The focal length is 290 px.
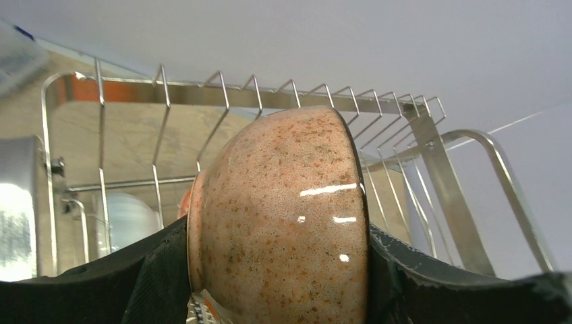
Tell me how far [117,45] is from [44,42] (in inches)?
4.38

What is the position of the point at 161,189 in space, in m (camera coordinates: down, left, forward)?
(0.043, 0.227, 0.509)

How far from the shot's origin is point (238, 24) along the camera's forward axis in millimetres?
471

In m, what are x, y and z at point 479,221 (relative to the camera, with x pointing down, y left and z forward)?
(0.139, -0.468, 0.709)

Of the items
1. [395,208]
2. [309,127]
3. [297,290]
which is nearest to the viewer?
[297,290]

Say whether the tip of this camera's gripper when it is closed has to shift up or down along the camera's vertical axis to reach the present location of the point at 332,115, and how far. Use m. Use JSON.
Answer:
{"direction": "up", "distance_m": 0.045}

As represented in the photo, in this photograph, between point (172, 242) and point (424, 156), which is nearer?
point (172, 242)

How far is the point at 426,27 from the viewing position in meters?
0.469

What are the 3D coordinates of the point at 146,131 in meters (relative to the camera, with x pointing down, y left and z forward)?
(-0.061, 0.263, 0.529)

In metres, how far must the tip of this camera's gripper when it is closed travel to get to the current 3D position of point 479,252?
0.309

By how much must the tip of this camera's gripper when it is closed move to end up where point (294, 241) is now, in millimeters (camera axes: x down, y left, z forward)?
(0, -9, -55)

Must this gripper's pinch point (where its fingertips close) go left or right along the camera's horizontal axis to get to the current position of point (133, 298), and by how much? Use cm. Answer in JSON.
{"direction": "left", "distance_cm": 3.6}

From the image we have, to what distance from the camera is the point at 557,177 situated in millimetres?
606

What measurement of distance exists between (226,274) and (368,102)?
0.824 feet

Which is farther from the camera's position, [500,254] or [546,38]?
[500,254]

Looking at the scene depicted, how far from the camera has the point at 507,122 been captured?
0.703 m

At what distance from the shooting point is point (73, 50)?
0.507 meters

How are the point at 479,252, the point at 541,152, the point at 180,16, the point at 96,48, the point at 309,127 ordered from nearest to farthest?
the point at 309,127 → the point at 479,252 → the point at 180,16 → the point at 96,48 → the point at 541,152

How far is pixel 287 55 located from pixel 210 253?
18.96 inches

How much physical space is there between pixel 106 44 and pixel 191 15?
0.179 meters

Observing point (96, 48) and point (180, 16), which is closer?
point (180, 16)

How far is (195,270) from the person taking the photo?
108 mm

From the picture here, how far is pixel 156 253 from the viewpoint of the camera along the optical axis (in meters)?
0.093

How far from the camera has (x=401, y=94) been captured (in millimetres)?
616

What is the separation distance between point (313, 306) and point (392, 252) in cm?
2.9

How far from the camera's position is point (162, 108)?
56.0 centimetres

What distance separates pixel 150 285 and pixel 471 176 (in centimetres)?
84.8
